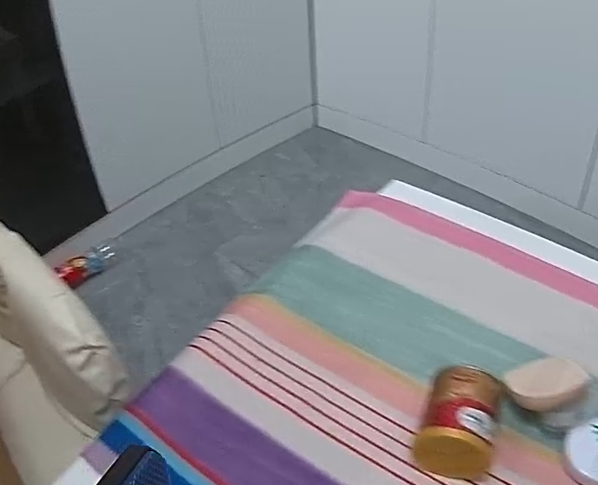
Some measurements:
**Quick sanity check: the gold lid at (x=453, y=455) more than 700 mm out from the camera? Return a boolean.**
false

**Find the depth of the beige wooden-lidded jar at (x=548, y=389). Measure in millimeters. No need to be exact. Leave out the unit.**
349

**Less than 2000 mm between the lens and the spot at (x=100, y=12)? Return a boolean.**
true

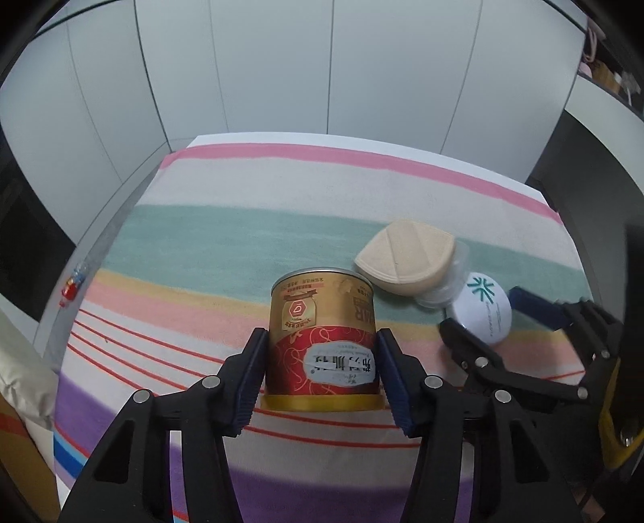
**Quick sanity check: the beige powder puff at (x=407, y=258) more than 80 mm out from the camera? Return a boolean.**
true

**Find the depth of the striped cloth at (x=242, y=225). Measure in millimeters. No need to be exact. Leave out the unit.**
194

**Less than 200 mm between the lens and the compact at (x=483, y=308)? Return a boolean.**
true

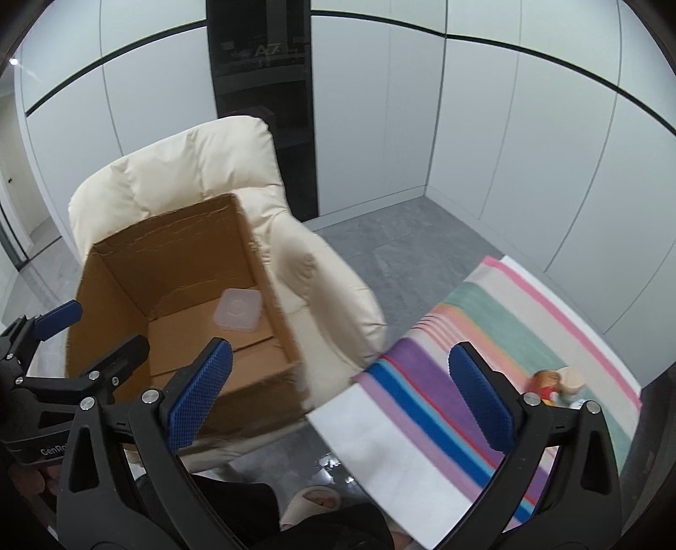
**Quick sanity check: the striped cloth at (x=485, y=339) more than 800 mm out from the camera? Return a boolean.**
false

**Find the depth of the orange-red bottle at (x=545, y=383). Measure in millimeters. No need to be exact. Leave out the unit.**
265

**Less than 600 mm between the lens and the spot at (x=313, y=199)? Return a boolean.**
false

